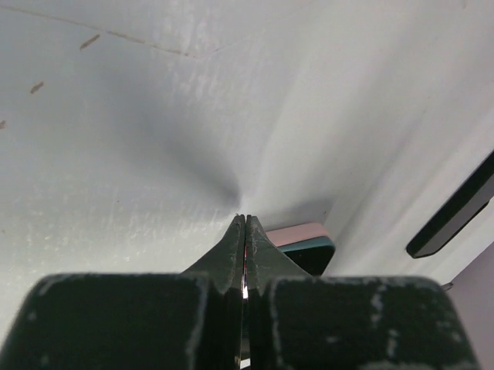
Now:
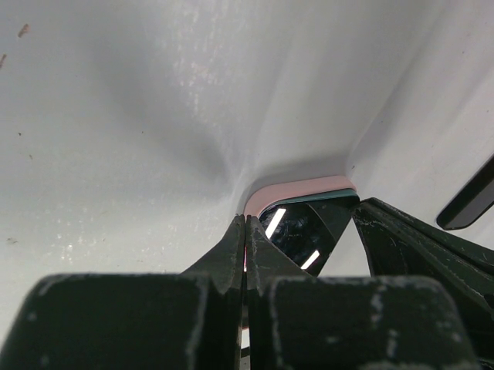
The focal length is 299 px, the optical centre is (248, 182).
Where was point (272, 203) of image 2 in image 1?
hidden
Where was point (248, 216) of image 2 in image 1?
on the gripper
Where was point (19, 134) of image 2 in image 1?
out of view
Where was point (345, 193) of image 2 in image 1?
[319, 243]
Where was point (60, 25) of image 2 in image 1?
[37, 120]
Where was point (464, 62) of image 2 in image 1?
[426, 119]
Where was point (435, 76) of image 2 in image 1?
[400, 133]
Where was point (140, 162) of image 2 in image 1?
[115, 227]
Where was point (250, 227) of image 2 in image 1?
on the gripper
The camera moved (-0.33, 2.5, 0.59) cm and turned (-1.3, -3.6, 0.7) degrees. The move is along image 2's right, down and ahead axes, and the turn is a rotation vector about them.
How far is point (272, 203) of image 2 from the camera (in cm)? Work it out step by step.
Match in image 1: hidden, so can't triangulate
Depth by eye ≈ 15.8 cm
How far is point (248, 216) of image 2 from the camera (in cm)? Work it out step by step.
Match in image 1: it moves with the camera, so can't triangulate
Depth by eye ≈ 14.2 cm
